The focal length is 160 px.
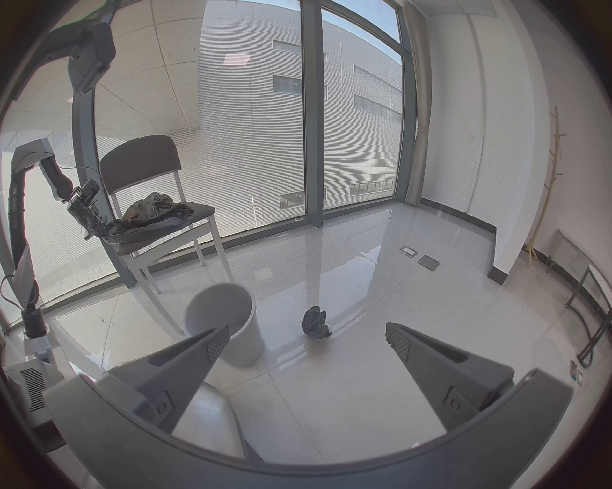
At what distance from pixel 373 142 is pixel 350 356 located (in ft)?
6.299

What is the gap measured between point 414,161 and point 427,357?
244.7 centimetres

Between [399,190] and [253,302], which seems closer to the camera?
[253,302]

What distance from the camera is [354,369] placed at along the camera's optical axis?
472mm

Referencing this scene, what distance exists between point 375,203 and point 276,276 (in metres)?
1.543

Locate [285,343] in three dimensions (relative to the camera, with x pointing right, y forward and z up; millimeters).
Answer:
(-77, 568, -373)

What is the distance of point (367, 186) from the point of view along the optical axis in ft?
5.821

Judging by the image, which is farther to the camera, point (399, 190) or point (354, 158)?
point (399, 190)

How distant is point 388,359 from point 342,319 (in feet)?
0.805

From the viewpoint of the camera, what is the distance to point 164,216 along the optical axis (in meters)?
0.435

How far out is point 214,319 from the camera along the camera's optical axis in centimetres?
52.4

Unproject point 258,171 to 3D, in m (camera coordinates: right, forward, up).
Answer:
(-0.331, 1.097, 0.528)

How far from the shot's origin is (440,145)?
1.560 meters

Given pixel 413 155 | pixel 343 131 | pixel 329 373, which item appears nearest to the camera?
pixel 329 373

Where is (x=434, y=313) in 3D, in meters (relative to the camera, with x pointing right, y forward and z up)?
(0.618, 0.624, -0.325)

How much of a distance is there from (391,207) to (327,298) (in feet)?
5.439

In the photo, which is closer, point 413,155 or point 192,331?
point 192,331

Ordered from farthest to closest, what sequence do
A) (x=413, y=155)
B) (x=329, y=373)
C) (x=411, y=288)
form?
(x=413, y=155) → (x=411, y=288) → (x=329, y=373)

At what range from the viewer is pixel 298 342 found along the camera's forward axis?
1.873ft

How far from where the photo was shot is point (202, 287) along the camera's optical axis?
801 mm

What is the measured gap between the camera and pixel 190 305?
429 millimetres

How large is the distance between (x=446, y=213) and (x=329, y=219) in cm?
174.7

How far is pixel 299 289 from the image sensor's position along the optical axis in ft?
2.653
